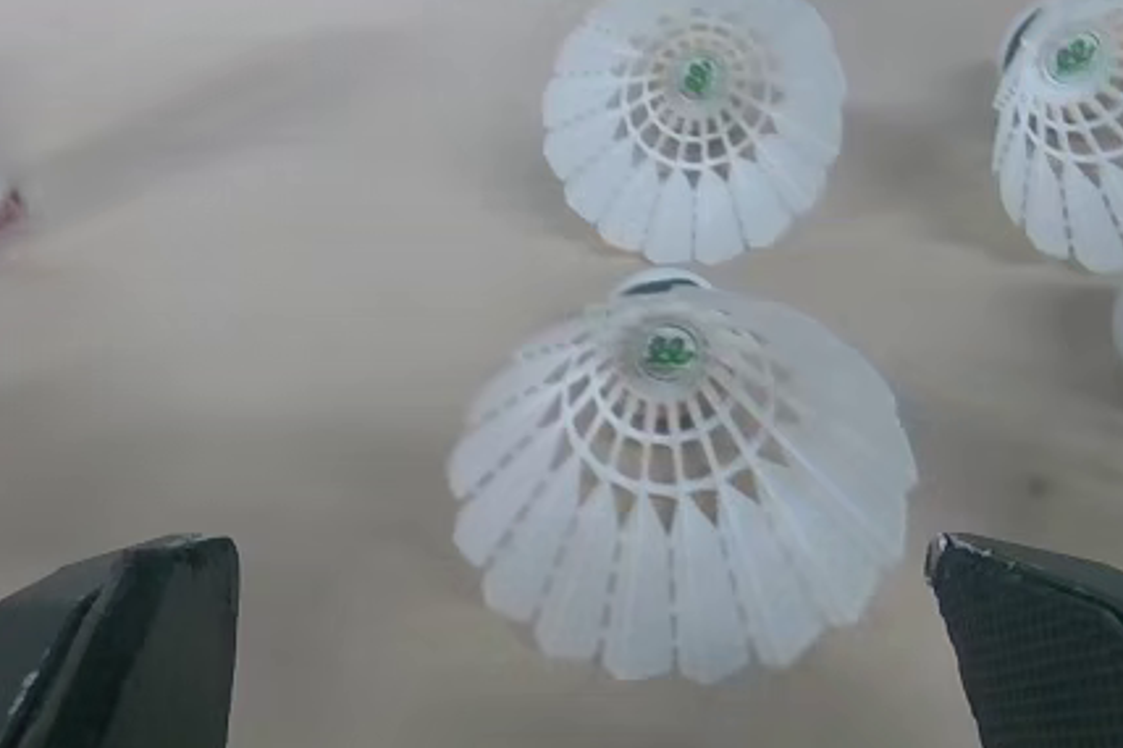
Query: Am I right that the white shuttlecock seen at (694, 101) is wider than 3 cm?
Result: Yes.
